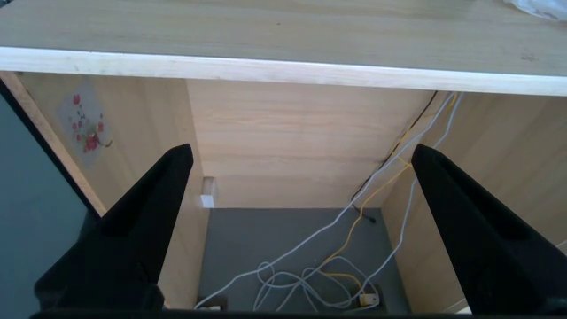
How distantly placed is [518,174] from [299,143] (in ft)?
1.969

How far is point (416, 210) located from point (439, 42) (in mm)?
903

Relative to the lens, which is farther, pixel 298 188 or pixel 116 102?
pixel 298 188

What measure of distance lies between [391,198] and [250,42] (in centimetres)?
113.0

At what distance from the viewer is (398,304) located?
3.586 feet

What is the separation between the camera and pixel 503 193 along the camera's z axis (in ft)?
2.318

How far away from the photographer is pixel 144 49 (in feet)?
0.671

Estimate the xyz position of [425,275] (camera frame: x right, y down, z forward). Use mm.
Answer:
(477, 376, 1003)

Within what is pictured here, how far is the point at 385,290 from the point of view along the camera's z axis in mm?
1119

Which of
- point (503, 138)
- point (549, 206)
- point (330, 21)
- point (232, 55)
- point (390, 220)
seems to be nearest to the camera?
point (232, 55)

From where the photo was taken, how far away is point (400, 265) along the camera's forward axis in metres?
1.156

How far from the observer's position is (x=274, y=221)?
1252 millimetres

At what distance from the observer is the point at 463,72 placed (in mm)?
220

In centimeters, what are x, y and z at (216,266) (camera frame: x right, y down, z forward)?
(-26.6, 38.8, 112.1)

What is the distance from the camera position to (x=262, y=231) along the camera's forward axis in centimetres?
122.1

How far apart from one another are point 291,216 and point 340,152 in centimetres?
38.0

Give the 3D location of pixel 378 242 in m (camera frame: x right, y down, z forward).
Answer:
(0.387, 0.323, 1.227)

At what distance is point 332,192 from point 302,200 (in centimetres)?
13.4

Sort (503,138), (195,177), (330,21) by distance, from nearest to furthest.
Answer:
(330,21) → (503,138) → (195,177)

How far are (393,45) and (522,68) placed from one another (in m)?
0.102

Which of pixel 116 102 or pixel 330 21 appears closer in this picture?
pixel 330 21

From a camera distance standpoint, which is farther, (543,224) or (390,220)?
(390,220)

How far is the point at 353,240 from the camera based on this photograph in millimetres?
1224
